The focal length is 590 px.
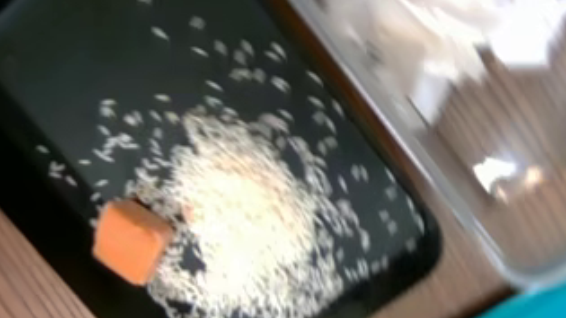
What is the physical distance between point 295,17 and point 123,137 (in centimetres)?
12.2

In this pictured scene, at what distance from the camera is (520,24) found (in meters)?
0.260

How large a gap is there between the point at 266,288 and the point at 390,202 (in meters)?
0.092

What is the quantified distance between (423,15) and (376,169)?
0.322 ft

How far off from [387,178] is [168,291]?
152 mm

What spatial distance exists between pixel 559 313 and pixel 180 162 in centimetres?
23.7

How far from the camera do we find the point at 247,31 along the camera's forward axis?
0.333 meters

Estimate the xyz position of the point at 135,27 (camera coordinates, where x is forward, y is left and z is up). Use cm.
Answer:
(34.6, 8.0, 7.1)

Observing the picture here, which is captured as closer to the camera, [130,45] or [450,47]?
[450,47]

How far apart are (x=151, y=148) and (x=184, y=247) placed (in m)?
0.061

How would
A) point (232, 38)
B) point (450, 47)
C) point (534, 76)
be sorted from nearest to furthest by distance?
point (450, 47) → point (534, 76) → point (232, 38)

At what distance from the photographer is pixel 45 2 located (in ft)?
1.167

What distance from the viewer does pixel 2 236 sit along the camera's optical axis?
0.390 meters

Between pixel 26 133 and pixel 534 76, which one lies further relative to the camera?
pixel 26 133

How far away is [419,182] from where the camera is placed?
323 millimetres

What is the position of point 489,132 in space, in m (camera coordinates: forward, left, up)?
(0.312, -0.114, 0.015)

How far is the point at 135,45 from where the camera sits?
34.8 centimetres

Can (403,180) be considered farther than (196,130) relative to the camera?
No

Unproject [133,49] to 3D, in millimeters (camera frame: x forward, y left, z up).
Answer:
(348, 81, 60)

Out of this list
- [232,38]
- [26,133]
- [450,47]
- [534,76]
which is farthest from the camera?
[26,133]

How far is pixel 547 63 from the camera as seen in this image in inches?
11.82

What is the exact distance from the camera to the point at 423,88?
0.892ft

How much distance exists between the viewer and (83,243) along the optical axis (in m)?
0.362
